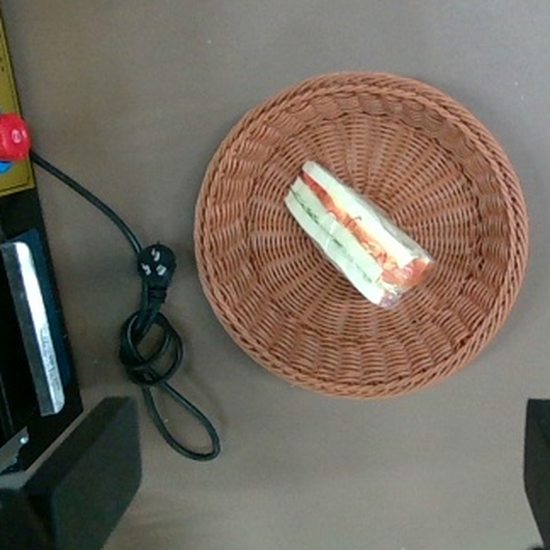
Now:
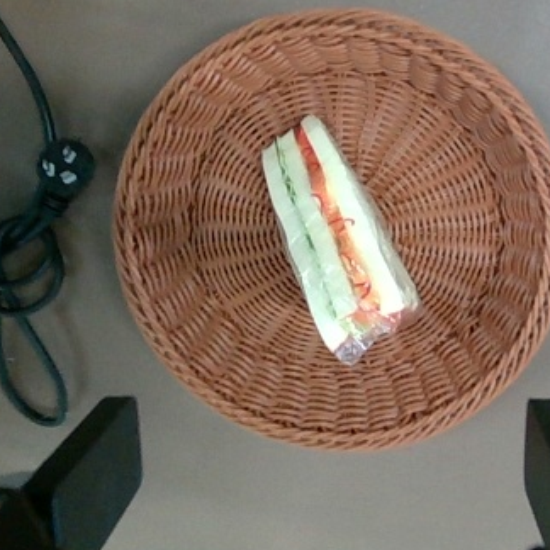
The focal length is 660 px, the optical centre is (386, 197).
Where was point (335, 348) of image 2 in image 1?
[380, 302]
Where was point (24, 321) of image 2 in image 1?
[166, 386]
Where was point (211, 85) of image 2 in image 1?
[233, 168]
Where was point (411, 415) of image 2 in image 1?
[460, 342]
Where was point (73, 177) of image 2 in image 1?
[164, 268]
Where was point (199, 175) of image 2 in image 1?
[248, 234]
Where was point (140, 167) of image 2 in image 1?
[207, 241]
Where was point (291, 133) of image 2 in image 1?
[298, 178]
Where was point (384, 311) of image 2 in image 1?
[401, 265]
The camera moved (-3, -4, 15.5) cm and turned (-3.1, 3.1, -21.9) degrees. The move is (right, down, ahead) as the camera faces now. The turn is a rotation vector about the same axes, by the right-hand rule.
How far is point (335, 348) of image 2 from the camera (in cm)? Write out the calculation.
In image 1: (380, 302)
Lens distortion: small
Corrected for the turn = (380, 302) rotated by (3.1, -3.1, 21.9) degrees = (313, 250)
Shift in y = 250 - 348 = -98 px
Pixels from centre = 250 - 197 = 53 px
Depth = (focal length * move down - pixels from centre * move ahead) / shift = (660 * (-4) - 53 * 15.5) / (-98) = (-2640 - 821.5) / (-98) = -3461.5 / (-98) = 35.3 cm
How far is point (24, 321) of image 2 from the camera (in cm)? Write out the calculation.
In image 1: (166, 386)
Lens distortion: small
Corrected for the turn = (166, 386) rotated by (3.1, -3.1, 21.9) degrees = (80, 249)
Shift in y = 249 - 321 = -72 px
Pixels from centre = 249 - 197 = 52 px
Depth = (focal length * move down - pixels from centre * move ahead) / shift = (660 * (-4) - 52 * 15.5) / (-72) = (-2640 - 806) / (-72) = -3446 / (-72) = 47.9 cm
